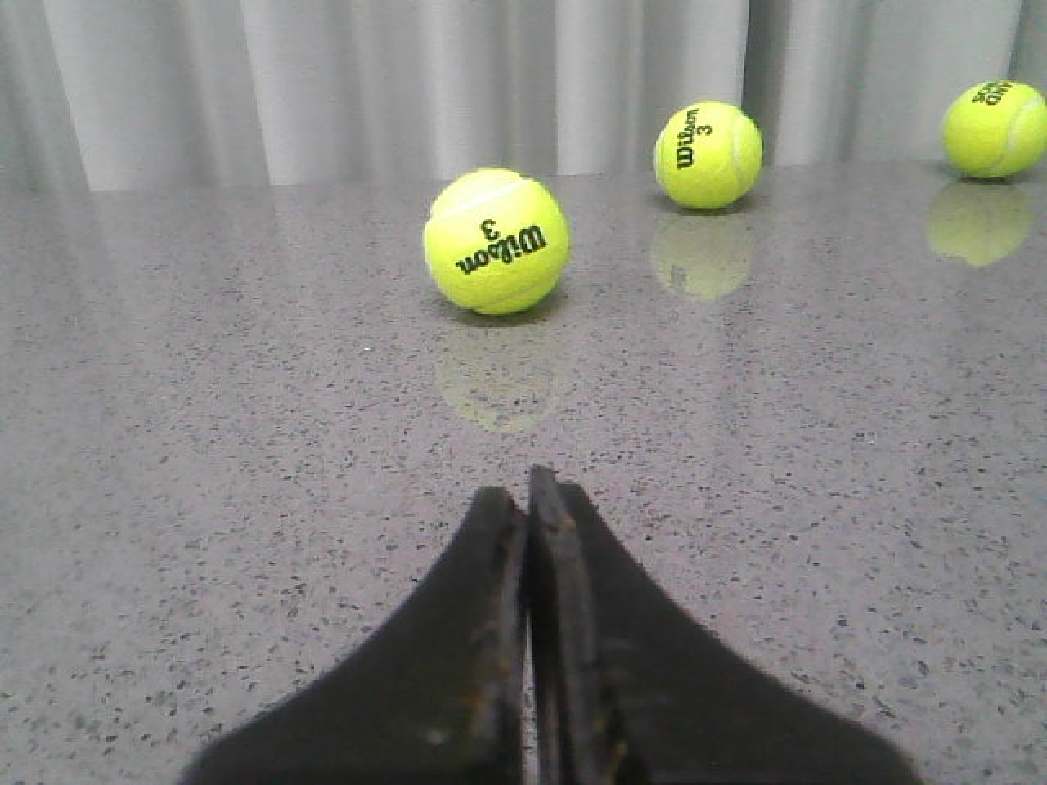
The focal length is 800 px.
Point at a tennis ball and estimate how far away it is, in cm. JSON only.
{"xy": [496, 241], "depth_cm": 35.6}
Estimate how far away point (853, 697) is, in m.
0.182
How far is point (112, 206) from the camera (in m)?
0.615
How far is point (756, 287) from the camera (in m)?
0.410
